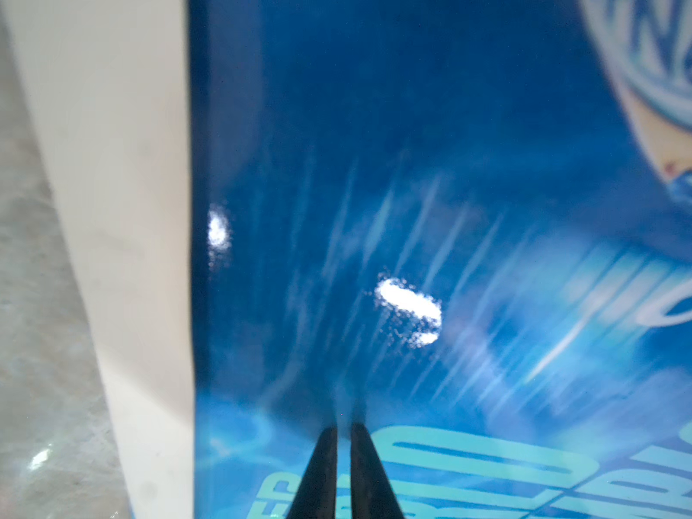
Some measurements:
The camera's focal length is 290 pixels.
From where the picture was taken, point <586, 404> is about 0.088 m away.
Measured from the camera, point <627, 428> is 0.096 m away.
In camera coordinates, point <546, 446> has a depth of 0.102 m.
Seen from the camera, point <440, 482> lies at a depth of 0.114 m.
